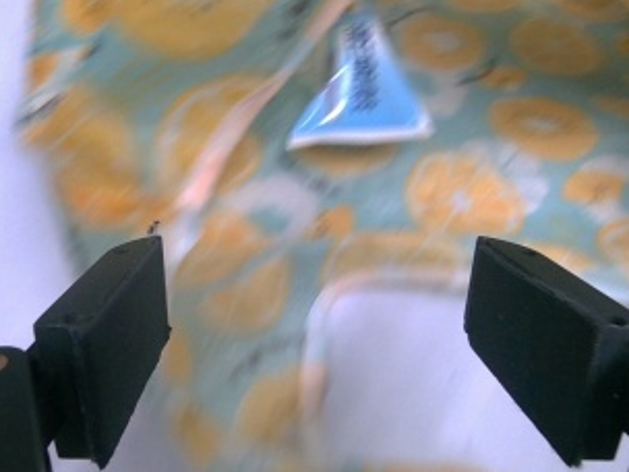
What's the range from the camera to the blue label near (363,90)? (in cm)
22.0 cm

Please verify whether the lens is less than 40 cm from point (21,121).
yes

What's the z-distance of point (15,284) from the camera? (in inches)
6.6 in

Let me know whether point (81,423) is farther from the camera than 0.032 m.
yes

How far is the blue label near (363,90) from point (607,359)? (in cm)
17.7 cm

